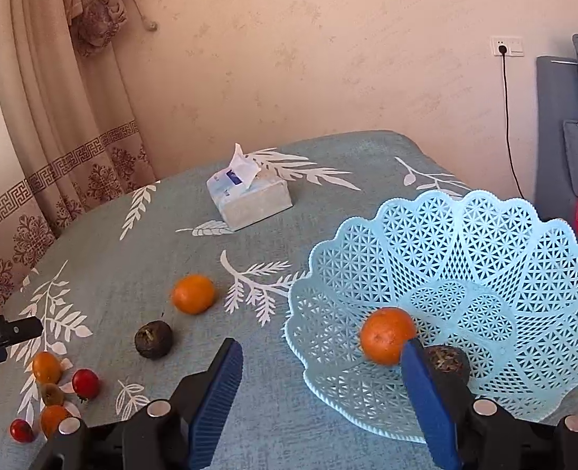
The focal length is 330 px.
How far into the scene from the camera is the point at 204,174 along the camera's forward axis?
595mm

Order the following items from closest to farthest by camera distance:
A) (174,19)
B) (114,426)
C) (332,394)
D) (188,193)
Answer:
(114,426)
(332,394)
(188,193)
(174,19)

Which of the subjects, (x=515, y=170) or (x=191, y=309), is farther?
(x=515, y=170)

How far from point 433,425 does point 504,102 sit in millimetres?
1483

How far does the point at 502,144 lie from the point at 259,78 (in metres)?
1.061

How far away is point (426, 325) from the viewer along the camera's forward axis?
8.60 inches

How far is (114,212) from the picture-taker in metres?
0.598

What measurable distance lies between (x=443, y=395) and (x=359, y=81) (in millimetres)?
1206

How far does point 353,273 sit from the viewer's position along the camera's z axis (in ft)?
0.854

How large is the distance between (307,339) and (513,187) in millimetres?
1540

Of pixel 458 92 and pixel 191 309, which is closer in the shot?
pixel 191 309

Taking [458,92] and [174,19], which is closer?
[174,19]

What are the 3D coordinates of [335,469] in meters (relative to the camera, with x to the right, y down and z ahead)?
(0.024, 0.135, 0.151)

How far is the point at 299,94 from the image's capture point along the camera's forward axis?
111.5 centimetres

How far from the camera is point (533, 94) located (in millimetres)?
1051

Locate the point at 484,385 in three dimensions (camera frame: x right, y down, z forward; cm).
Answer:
(12.3, 9.4, 16.2)

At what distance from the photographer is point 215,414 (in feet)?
0.269

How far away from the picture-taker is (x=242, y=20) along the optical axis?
0.977 meters

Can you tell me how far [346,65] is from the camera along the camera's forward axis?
41.77 inches

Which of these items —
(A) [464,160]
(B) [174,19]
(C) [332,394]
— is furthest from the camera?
(A) [464,160]

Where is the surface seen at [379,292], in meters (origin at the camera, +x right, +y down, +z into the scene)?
(0.074, 0.046, 0.255)

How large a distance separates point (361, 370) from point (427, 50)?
1239mm

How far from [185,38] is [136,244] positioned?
91.7cm
